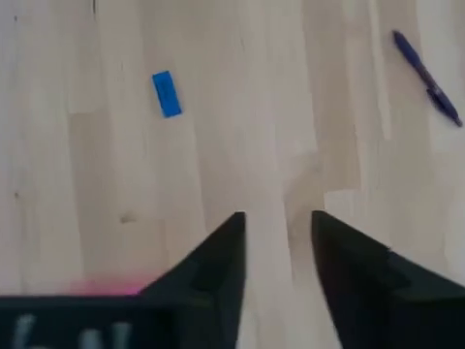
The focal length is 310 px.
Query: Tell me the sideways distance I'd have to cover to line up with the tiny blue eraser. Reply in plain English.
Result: The side-to-side move that centers the gripper on the tiny blue eraser is 10.8 centimeters to the left.
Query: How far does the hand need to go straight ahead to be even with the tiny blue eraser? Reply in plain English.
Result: Along the gripper's pointing direction, the tiny blue eraser lies ahead of the fingertips by 27.6 centimeters.
